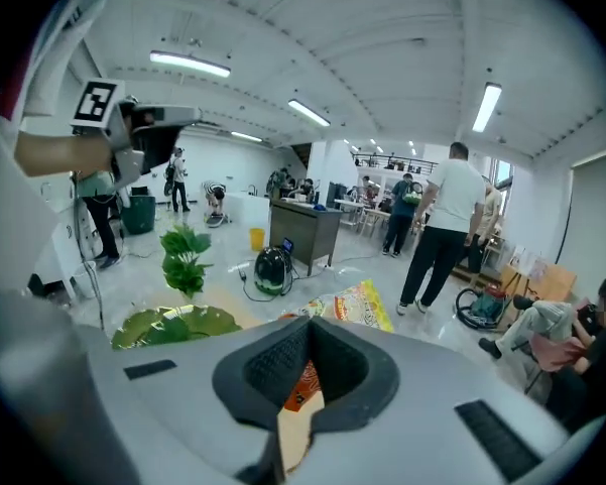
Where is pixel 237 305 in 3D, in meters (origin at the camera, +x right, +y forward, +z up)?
(-0.543, 1.163, -0.514)

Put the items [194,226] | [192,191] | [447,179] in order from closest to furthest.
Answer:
[447,179] → [194,226] → [192,191]

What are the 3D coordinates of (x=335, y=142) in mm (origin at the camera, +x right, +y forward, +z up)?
(1008, 4301, 3209)

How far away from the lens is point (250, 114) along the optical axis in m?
3.402

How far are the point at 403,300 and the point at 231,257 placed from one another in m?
2.037

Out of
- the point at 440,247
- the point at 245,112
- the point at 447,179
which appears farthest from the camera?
the point at 245,112

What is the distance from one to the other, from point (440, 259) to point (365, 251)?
1.662 metres

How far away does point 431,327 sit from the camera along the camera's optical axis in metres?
1.077

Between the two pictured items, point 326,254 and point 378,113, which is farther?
point 378,113

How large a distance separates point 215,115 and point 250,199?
10.089 feet

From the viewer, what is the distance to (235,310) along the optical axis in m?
1.110

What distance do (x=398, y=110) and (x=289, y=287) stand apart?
3.662 meters

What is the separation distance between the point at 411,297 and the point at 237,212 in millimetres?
3455

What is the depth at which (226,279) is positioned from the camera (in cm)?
143.6

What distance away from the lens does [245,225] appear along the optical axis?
126.55 inches

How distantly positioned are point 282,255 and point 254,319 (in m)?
0.569

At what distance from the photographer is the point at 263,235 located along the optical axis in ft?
7.023

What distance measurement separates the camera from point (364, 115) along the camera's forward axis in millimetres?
2538

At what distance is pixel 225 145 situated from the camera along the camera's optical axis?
4.906m

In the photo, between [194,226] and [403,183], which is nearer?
[403,183]

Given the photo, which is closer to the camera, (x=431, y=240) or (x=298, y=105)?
(x=431, y=240)

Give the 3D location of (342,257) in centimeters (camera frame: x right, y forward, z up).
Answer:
(62.4, 236.6, -24.2)

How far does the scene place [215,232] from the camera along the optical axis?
8.477ft
